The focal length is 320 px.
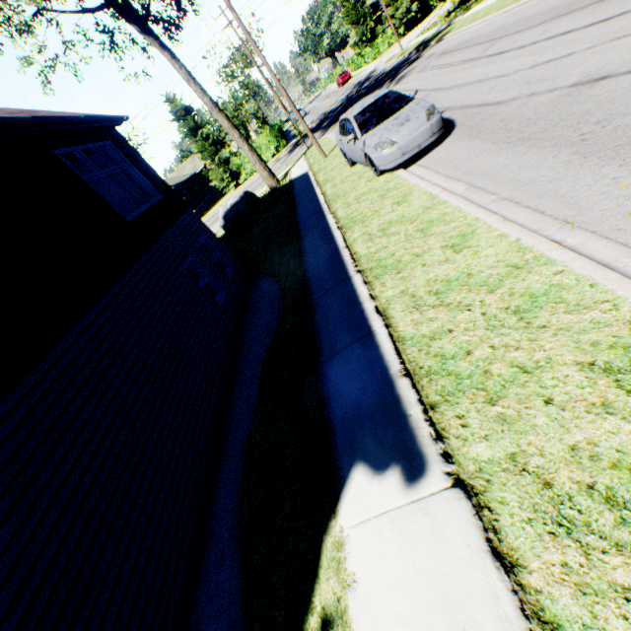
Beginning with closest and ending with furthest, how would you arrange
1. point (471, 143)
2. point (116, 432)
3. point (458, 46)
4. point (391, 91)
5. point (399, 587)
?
point (399, 587), point (116, 432), point (471, 143), point (391, 91), point (458, 46)

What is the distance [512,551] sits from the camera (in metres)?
2.06

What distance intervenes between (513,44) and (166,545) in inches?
620

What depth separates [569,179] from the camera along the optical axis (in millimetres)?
4301

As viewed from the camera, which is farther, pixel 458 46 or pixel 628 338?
pixel 458 46

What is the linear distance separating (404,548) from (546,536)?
3.20ft

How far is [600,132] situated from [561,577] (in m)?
5.66

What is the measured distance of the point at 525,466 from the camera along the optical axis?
2.33 meters

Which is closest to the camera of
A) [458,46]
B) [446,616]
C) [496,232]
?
[446,616]

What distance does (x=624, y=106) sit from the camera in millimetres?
4637

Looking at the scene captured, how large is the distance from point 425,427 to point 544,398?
1.01 metres

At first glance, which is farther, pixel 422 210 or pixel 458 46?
pixel 458 46

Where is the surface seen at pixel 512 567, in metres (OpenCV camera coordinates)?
(1.26, 1.61, 2.01)

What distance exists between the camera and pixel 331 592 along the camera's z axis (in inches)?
99.6

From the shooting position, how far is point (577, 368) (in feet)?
8.42

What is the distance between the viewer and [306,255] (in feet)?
26.5

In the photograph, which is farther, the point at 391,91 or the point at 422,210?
the point at 391,91

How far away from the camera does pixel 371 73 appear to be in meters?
34.5

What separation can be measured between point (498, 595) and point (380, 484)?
1.09 meters

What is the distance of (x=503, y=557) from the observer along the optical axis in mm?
2070

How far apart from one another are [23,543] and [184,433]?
2.73 m

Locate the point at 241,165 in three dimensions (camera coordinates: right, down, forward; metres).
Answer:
(-8.32, -16.80, 35.25)

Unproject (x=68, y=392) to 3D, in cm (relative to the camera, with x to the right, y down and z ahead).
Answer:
(-369, 116, 471)
